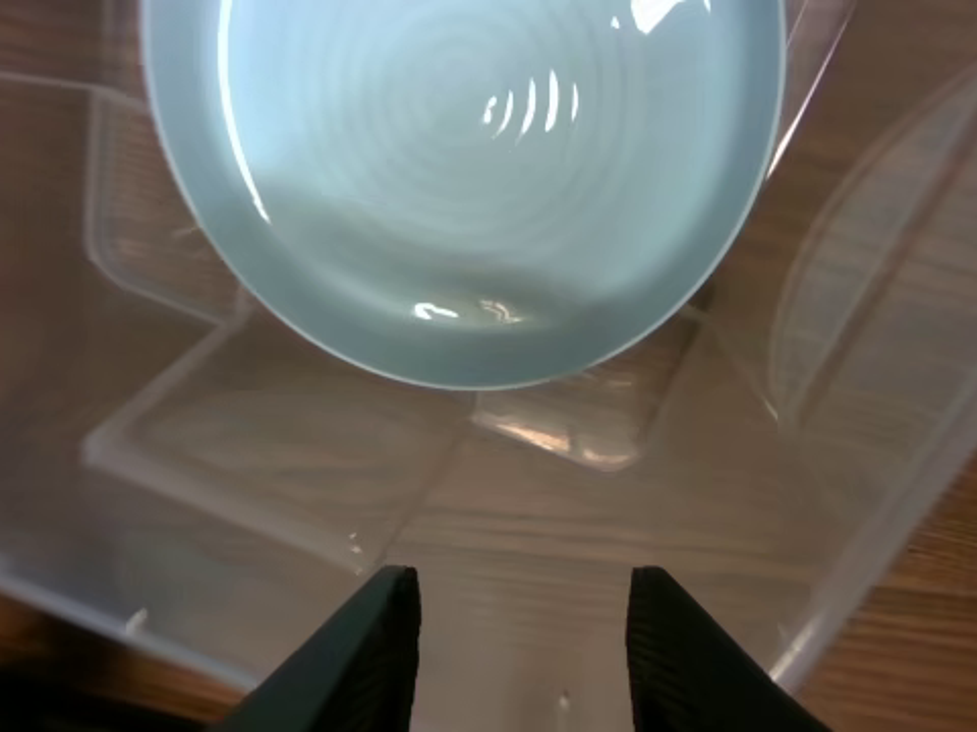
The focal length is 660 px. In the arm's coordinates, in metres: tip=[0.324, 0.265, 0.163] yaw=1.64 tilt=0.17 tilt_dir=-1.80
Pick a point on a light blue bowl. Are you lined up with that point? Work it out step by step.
Light blue bowl: pixel (469, 165)
Where the gripper would land: (581, 304)
Gap right in the image ≈ -0.042 m
Gap up in the image ≈ 0.046 m
Image right, in the arm's axes = (cos(yaw), sin(yaw)) = (cos(1.64), sin(1.64)) = (-0.069, 0.998)
Image up, in the arm's axes = (-sin(yaw), cos(yaw)) = (-0.998, -0.069)
Move = gap right * image right + gap up * image up = -0.042 * (-0.069, 0.998) + 0.046 * (-0.998, -0.069) = (-0.043, -0.045) m
Goal = tip + move = (0.324, 0.265) + (-0.043, -0.045) = (0.281, 0.220) m
Length of the move = sqrt((-0.043)^2 + (-0.045)^2) = 0.062 m
Lined up (within 0.02 m)? 0.062 >= 0.02, so no
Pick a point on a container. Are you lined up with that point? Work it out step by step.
Container: pixel (139, 464)
Where the gripper would land: (581, 304)
Gap right in the image ≈ -0.217 m
Gap up in the image ≈ -0.102 m
Image right, in the arm's axes = (cos(yaw), sin(yaw)) = (cos(1.64), sin(1.64)) = (-0.069, 0.998)
Image up, in the arm's axes = (-sin(yaw), cos(yaw)) = (-0.998, -0.069)
Move = gap right * image right + gap up * image up = -0.217 * (-0.069, 0.998) + (-0.102) * (-0.998, -0.069) = (0.117, -0.210) m
Goal = tip + move = (0.324, 0.265) + (0.117, -0.210) = (0.441, 0.055) m
Length of the move = sqrt(0.117^2 + (-0.210)^2) = 0.240 m
Lined up (within 0.02 m)? 0.240 >= 0.02, so no
